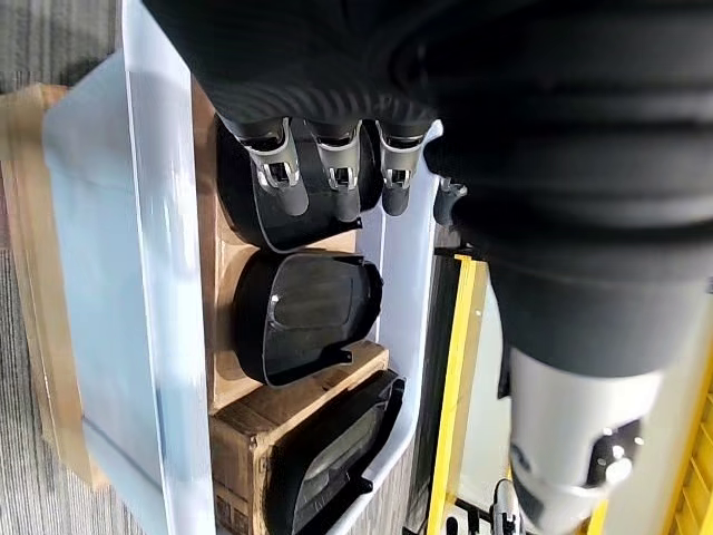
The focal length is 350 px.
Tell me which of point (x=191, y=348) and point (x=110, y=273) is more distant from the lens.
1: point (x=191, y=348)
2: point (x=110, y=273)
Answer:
2
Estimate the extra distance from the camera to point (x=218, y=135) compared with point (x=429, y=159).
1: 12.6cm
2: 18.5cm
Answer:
2
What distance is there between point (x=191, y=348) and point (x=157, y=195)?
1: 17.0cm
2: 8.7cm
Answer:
2
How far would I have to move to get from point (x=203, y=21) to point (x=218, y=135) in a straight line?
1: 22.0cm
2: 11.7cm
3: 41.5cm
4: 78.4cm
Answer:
1
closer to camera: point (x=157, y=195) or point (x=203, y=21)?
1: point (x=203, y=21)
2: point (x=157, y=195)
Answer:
1
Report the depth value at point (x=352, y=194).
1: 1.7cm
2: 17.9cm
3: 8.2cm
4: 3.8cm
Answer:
2
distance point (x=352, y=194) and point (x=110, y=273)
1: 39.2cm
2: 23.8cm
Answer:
2
